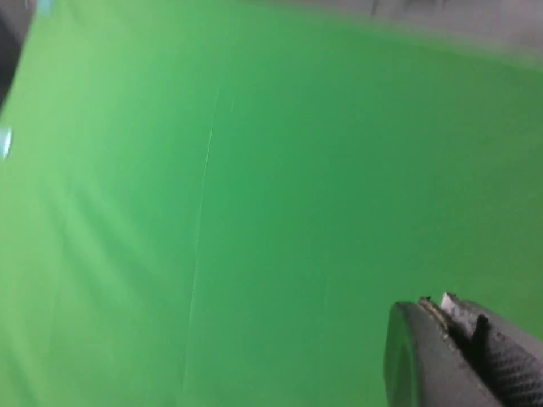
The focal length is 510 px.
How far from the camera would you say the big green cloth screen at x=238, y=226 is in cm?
63.7 centimetres
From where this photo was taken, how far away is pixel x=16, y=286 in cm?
61.9 centimetres
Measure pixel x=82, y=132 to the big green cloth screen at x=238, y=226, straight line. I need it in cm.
24.9 centimetres
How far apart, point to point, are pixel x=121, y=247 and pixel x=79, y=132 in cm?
17.4 centimetres
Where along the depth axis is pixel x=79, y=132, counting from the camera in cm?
67.5 centimetres
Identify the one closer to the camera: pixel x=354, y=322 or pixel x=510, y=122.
Pixel x=354, y=322
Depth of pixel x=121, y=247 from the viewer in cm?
62.4 centimetres
